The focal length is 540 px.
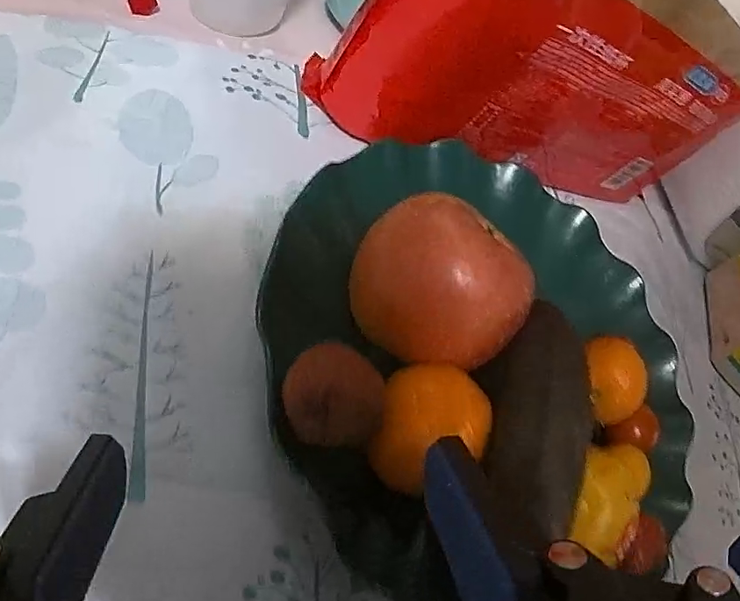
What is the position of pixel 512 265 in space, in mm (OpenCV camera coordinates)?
(53, -13, 194)

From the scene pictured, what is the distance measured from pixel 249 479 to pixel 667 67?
0.286m

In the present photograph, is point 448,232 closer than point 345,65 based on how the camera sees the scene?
Yes

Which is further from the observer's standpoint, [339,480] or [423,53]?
[423,53]

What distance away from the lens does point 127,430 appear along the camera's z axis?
16.1 cm

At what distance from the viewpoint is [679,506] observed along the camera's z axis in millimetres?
229

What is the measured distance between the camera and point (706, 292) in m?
0.408

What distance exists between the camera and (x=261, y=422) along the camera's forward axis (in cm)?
18.4

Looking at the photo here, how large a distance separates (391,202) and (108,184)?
4.96 inches

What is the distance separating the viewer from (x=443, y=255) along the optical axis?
0.183m

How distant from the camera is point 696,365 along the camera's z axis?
34.3cm

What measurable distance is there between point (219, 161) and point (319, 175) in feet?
0.171

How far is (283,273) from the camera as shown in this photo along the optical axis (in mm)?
190

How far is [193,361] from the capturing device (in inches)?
7.24

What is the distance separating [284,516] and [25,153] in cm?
18.4

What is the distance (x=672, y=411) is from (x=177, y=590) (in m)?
0.264

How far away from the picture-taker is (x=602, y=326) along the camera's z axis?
0.291m

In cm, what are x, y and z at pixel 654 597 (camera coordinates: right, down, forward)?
(5.0, 4.7, 7.1)

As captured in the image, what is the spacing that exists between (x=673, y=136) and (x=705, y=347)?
16.3 cm

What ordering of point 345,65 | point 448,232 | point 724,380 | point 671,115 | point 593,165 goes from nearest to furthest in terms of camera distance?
point 448,232 < point 345,65 < point 671,115 < point 593,165 < point 724,380

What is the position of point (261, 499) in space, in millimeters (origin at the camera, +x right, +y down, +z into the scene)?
(-35, 67, 170)

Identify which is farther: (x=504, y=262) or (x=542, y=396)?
(x=504, y=262)

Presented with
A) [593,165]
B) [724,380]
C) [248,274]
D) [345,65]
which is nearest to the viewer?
[248,274]
